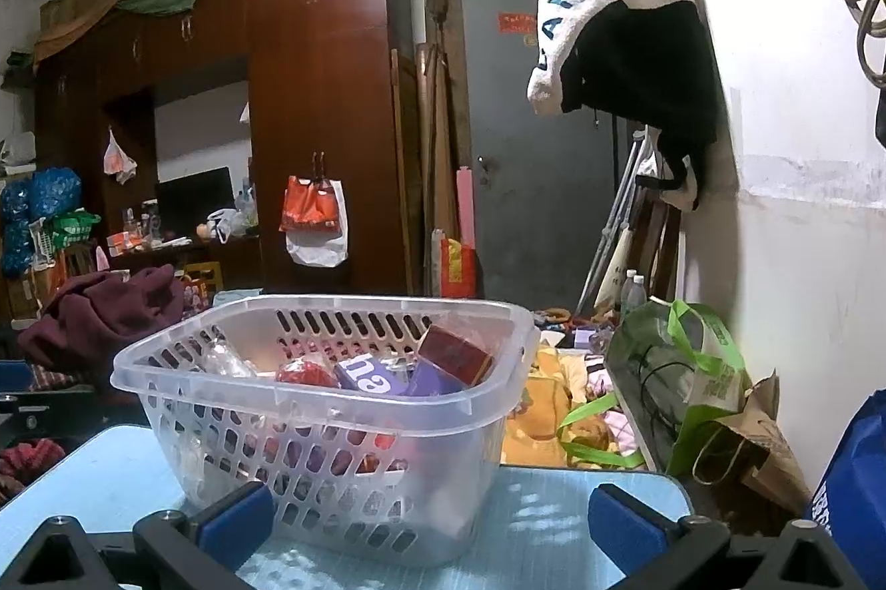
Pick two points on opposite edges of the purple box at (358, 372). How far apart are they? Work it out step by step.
True size ≈ 4.9 cm
Opposite edges: (335, 371), (397, 376)
Size in the image = √((397 − 335)² + (376 − 371)²) = 62 px
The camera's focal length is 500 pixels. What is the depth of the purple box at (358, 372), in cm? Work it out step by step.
Distance = focal length × true size / size in the image = 500 × 4.9 / 62 = 39.5 cm
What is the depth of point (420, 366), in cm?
31.6
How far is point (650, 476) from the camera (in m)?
0.378
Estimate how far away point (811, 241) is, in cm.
64.4
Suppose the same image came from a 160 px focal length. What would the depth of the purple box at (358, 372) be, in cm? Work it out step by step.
Distance = focal length × true size / size in the image = 160 × 4.9 / 62 = 12.6 cm
